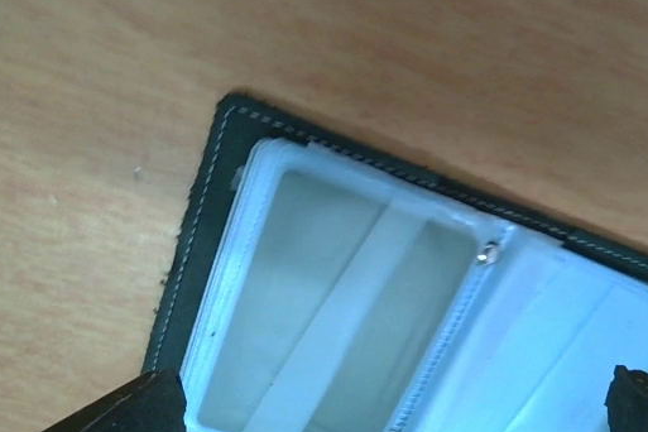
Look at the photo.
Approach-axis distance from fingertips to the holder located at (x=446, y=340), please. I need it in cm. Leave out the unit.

4.8

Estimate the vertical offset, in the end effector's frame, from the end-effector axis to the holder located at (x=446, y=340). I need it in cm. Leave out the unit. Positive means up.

-2.5

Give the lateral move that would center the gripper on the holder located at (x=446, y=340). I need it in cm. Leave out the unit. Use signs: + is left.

-1.5

